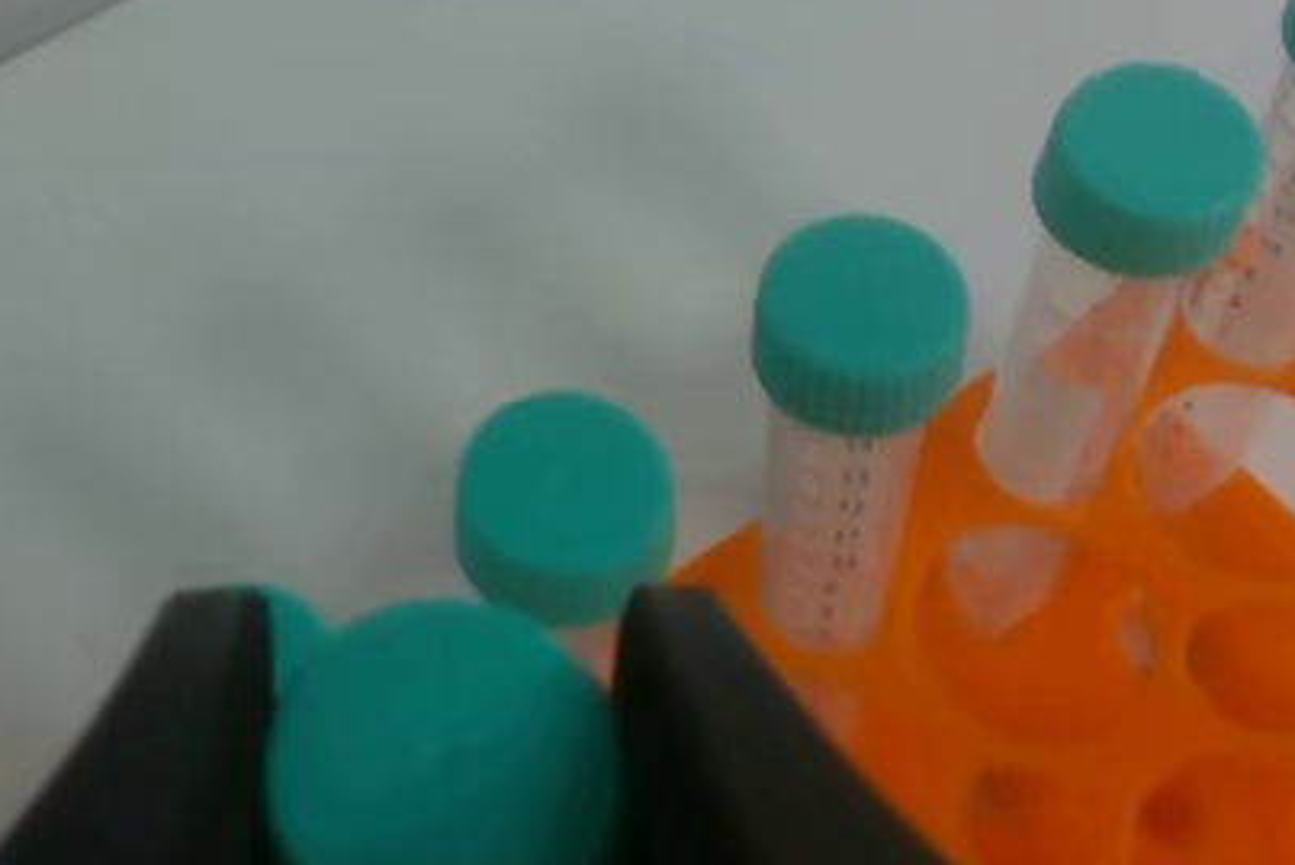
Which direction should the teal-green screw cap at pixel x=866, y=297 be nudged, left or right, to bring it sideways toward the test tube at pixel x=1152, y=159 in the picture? right
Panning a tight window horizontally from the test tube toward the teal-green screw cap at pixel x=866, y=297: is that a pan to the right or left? left
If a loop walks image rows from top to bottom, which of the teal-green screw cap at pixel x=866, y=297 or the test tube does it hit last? the teal-green screw cap
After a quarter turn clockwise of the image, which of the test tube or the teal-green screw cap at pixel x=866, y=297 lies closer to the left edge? the teal-green screw cap
